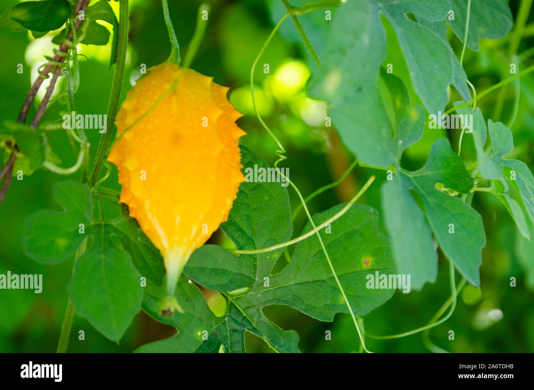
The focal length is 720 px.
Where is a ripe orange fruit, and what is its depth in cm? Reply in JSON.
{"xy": [178, 162], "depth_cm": 22.6}
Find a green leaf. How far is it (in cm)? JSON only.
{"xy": [284, 285], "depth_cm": 26.7}
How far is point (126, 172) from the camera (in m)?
0.233
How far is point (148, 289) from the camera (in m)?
0.245
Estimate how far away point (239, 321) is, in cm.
26.4
